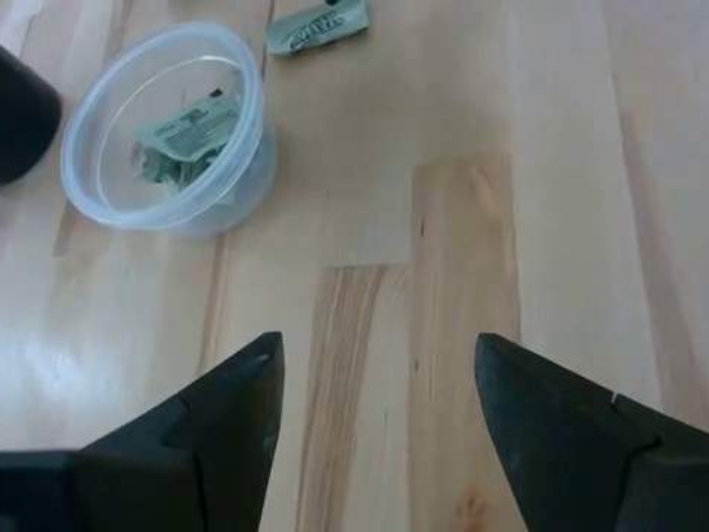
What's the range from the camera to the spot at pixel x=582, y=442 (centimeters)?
Around 6.8 cm
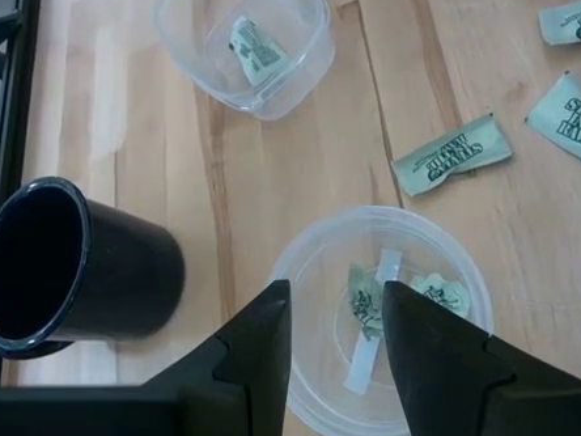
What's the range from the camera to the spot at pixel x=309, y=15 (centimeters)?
Around 31.6 cm
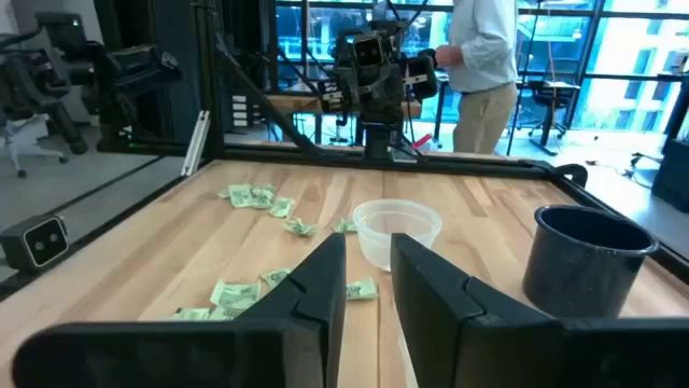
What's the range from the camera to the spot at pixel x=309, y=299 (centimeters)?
Around 6.6 cm
